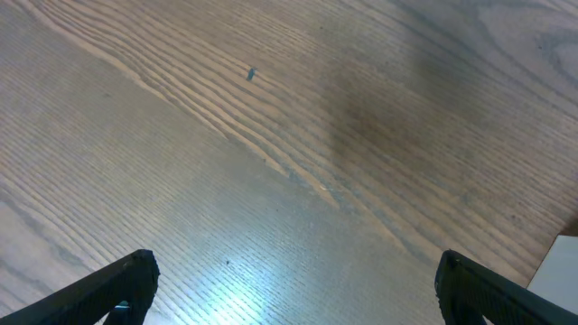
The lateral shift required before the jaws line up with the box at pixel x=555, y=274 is 24 centimetres to the right.
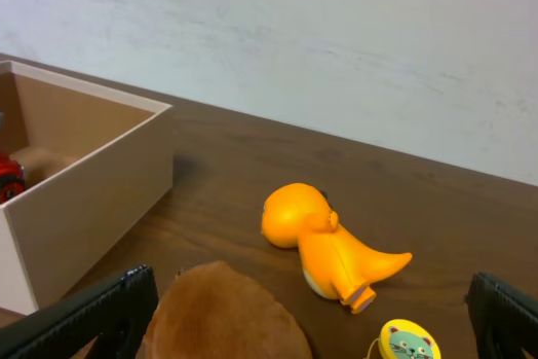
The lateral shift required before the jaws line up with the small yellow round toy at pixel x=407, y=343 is 8 centimetres to the right.
